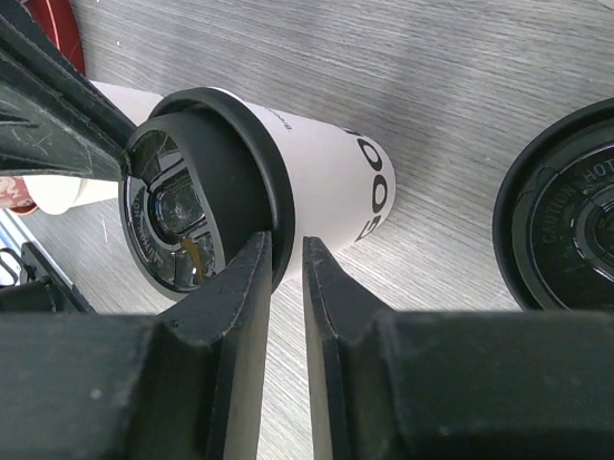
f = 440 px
| the black sip lid seen at (571, 222) horizontal side vs hand | Right. |
